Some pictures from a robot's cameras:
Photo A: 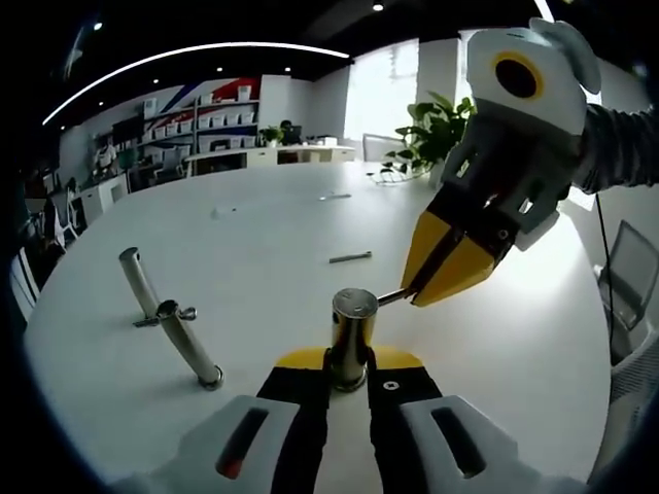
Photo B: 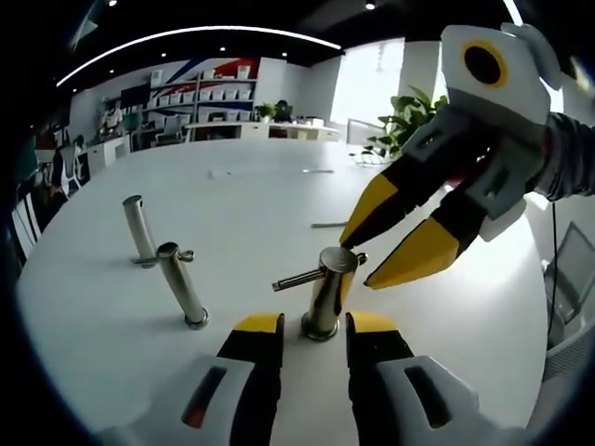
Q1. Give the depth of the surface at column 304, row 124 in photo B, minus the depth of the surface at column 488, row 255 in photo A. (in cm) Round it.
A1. 328 cm.

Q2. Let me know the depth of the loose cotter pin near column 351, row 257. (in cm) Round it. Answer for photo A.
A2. 25 cm.

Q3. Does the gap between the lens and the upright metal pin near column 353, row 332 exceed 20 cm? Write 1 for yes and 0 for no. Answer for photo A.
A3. 0

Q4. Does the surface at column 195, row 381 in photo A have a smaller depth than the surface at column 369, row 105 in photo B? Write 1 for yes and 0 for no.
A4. 1

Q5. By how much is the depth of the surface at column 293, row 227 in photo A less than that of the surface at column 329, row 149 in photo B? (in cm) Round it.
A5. 53 cm.

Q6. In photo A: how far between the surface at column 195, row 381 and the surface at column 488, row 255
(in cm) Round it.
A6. 19 cm.

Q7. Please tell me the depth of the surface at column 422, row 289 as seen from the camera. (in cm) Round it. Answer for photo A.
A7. 11 cm.

